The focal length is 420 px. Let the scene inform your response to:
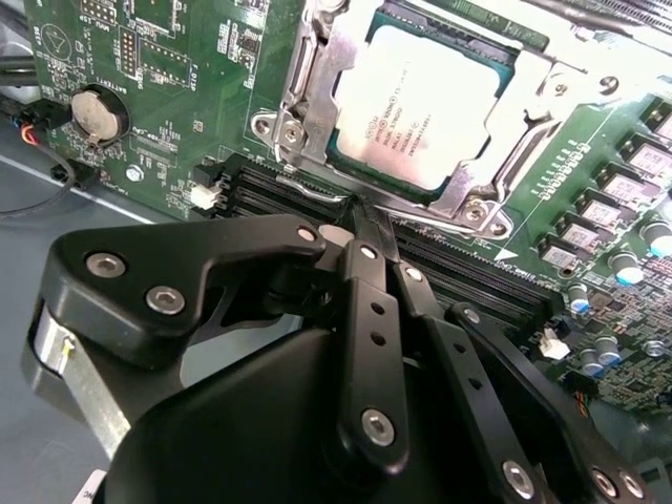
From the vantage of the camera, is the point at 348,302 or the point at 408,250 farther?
the point at 408,250

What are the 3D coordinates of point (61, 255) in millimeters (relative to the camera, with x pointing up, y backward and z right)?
(-1, -70, -47)

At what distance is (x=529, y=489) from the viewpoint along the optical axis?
65 millimetres

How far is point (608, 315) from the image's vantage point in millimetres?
165

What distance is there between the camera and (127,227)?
0.278 feet

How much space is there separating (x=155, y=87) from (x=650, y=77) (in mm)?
161

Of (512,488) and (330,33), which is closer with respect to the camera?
(512,488)

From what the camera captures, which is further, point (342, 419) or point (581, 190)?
point (581, 190)

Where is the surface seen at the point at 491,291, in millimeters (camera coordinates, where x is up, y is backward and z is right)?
(-17, -169, 64)

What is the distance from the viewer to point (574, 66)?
0.115m

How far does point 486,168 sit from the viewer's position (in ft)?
0.445

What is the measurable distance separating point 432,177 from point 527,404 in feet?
0.248

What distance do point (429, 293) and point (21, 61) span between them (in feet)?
0.642

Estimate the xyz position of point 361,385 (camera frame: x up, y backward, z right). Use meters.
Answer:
(-0.023, -0.071, 0.005)

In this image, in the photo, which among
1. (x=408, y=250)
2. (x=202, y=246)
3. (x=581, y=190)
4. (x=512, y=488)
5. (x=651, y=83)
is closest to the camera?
(x=512, y=488)

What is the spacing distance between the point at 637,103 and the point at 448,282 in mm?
87

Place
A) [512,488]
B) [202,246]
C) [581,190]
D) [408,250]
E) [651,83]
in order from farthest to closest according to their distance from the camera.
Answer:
1. [408,250]
2. [581,190]
3. [651,83]
4. [202,246]
5. [512,488]

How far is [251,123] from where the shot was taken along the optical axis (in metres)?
0.154

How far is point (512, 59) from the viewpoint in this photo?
0.379ft

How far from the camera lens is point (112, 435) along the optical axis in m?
0.063

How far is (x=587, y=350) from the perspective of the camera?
177mm

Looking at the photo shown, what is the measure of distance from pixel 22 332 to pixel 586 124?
195 millimetres

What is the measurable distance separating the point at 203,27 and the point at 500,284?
0.144m
